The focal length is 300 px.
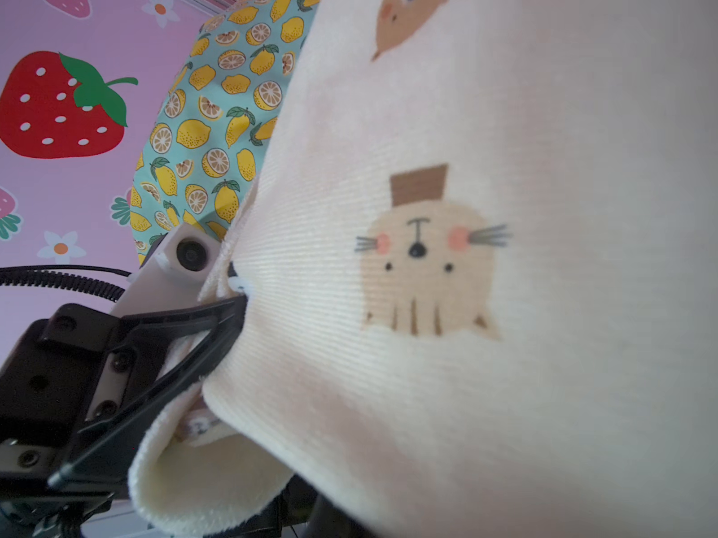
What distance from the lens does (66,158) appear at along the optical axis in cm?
54.5

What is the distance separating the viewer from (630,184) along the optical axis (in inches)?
1.82

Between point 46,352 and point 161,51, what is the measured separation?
0.706 m

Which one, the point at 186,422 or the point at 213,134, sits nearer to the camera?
the point at 186,422

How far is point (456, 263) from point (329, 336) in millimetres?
38

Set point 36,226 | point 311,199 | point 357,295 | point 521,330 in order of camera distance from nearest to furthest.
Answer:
point 521,330 < point 357,295 < point 311,199 < point 36,226

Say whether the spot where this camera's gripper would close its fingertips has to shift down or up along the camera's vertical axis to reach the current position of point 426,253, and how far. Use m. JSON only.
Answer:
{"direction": "up", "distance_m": 0.053}

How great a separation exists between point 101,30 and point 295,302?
78.9cm

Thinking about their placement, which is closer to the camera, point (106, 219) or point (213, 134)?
point (213, 134)

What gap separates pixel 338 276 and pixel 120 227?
0.679 meters

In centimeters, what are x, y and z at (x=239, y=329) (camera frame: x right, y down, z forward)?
(-4.4, 2.1, 11.3)

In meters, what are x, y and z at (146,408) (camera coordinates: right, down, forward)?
(-0.078, 0.048, 0.111)

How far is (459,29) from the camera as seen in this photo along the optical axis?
0.218 ft

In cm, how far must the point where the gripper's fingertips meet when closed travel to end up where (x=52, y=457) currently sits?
12.6

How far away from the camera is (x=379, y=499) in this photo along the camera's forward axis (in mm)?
62

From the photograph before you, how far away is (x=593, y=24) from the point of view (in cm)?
5.1

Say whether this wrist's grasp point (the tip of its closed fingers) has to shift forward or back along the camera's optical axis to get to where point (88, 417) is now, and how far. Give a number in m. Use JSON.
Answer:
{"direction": "forward", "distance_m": 0.024}

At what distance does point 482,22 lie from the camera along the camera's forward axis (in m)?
0.062

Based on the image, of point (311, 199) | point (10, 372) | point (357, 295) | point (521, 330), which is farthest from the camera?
point (10, 372)

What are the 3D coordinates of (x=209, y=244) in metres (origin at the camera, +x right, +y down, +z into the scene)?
(-0.101, -0.016, 0.205)

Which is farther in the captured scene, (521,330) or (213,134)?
(213,134)

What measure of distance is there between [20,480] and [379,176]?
170mm

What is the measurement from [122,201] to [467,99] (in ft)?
2.336

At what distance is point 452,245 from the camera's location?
60 mm

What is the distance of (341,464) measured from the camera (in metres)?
0.067

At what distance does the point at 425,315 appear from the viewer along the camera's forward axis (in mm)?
63

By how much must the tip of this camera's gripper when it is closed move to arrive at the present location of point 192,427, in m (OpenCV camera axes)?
(-0.062, 0.005, 0.017)
